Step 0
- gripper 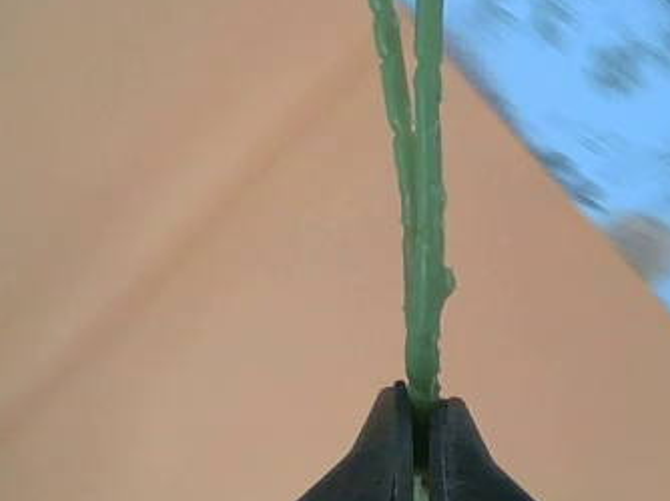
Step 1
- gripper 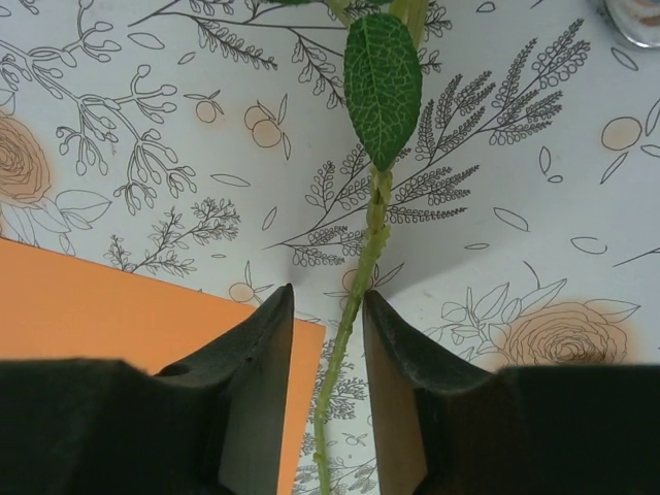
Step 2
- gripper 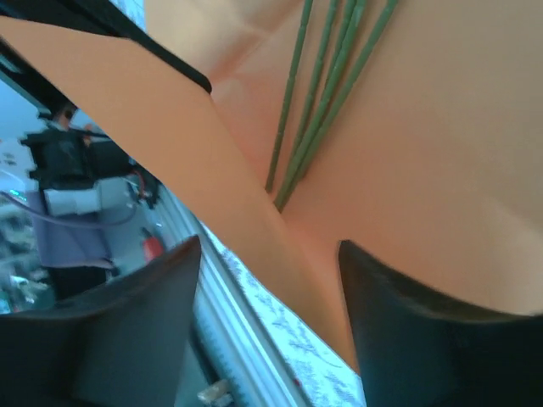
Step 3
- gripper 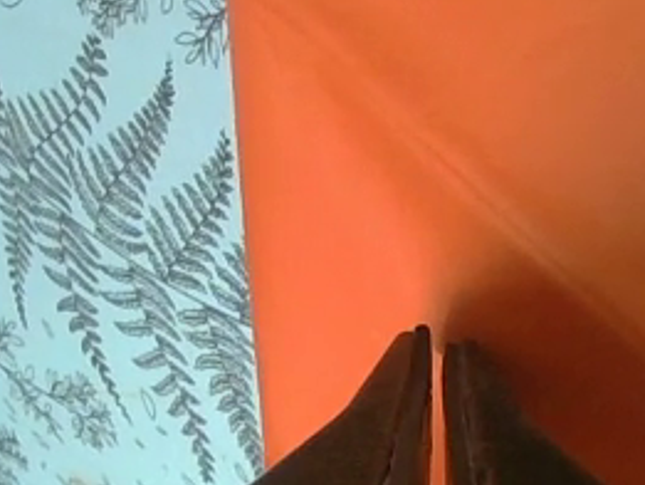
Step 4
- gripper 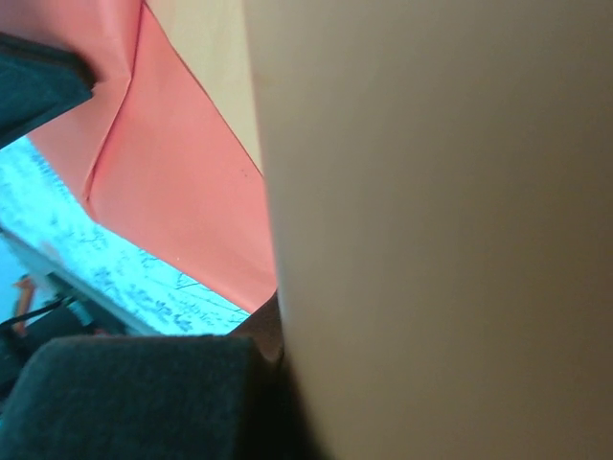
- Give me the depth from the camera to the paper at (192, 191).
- 16.3 cm
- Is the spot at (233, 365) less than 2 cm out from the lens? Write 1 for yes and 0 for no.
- 0
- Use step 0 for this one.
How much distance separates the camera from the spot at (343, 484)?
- 9.7 cm
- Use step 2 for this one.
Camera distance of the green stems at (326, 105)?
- 21.1 cm
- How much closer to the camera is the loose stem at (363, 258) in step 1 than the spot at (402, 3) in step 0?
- 15.8 cm
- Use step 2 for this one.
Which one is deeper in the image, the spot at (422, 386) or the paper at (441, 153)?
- The paper at (441, 153)
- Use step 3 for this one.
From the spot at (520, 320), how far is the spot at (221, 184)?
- 7.1 cm
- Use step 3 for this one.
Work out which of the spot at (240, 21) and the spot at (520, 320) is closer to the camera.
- The spot at (520, 320)
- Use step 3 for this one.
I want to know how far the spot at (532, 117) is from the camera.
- 13.3 cm
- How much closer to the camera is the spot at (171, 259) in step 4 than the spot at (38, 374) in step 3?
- 8.5 cm
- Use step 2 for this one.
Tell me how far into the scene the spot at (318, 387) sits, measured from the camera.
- 28.6 cm
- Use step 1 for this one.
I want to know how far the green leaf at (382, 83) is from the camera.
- 9.5 cm
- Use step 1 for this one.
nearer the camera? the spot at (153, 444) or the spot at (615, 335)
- The spot at (153, 444)
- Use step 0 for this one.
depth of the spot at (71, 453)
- 36.4 cm
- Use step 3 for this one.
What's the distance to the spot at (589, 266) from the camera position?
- 13.5 cm
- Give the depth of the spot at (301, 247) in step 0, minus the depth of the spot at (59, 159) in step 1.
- 17.1 cm
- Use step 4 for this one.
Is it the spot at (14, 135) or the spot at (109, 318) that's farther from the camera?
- The spot at (109, 318)
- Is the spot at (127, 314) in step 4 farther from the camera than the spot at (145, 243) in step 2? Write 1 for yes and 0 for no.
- 0
